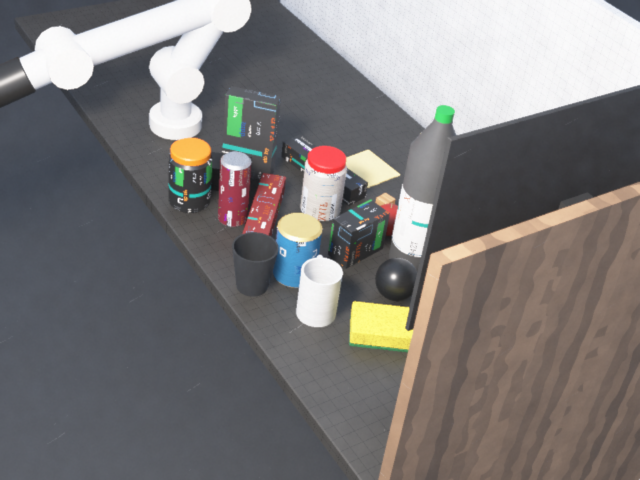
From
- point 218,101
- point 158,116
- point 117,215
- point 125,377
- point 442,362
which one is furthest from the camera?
point 117,215

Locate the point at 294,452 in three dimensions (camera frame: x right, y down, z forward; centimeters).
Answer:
(-6.1, 50.4, 234.5)

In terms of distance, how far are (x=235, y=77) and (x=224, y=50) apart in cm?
12.0

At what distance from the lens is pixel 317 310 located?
1.583 meters

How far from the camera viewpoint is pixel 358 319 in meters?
1.581

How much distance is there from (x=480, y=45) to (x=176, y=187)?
0.711 m

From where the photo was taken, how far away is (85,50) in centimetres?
175.7

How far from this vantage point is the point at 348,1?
7.863 feet

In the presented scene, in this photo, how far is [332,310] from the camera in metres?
1.597

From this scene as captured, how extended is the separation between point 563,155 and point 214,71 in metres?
1.013

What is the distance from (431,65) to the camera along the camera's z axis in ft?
7.168

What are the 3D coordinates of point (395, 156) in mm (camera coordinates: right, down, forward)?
(153, -170, 2009)

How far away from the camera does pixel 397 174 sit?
1.956m

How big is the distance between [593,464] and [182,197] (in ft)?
2.774

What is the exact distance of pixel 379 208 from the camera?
1730 mm

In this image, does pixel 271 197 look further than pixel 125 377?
No

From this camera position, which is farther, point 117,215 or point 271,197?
point 117,215

